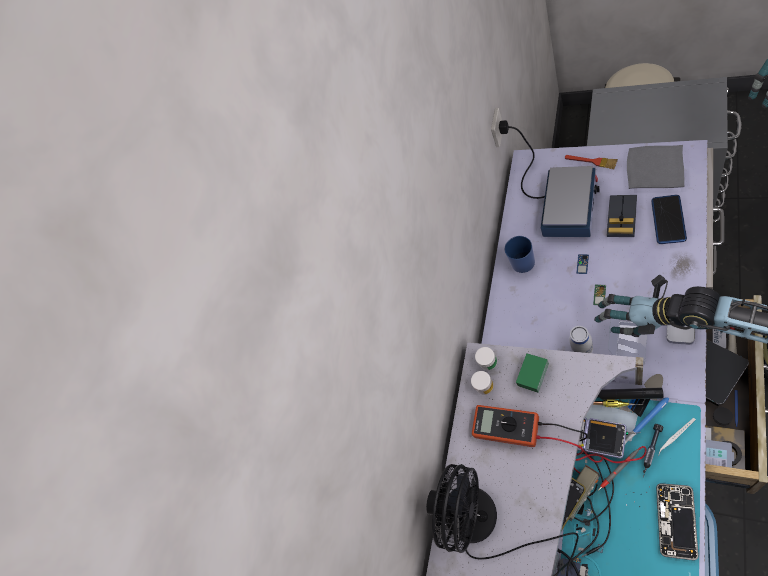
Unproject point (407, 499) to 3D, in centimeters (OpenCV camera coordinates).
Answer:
(4.8, 42.9, 116.9)

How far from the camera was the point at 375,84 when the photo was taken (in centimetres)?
95.2

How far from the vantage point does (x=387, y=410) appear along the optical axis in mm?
1057

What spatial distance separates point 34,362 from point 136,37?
0.961 feet

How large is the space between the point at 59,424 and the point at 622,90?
197.7 cm

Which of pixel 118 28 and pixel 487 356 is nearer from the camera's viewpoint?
pixel 118 28

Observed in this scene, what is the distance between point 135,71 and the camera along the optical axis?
51.4cm

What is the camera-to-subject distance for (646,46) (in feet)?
7.843

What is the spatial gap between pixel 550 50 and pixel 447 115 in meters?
1.448

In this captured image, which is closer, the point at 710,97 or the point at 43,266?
the point at 43,266

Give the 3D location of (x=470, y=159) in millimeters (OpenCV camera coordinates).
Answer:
(219, -326, 1462)

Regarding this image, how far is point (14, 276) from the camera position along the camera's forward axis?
1.392 feet

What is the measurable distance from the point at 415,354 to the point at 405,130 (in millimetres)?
441

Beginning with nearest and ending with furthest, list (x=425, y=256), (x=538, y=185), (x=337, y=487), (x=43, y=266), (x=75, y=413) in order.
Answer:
(x=43, y=266)
(x=75, y=413)
(x=337, y=487)
(x=425, y=256)
(x=538, y=185)

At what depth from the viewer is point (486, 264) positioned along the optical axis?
5.424ft

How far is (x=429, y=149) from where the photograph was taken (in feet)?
3.915

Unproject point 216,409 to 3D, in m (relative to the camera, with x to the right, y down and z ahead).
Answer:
(-0.184, 0.133, 0.632)

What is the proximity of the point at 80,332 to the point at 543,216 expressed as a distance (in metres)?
1.349

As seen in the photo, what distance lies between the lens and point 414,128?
3.654ft

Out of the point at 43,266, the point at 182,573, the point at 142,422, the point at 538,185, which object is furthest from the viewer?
the point at 538,185

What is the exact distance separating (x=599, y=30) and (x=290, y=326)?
7.232 feet

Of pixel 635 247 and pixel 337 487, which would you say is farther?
pixel 635 247

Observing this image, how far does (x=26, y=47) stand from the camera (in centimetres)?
42.5
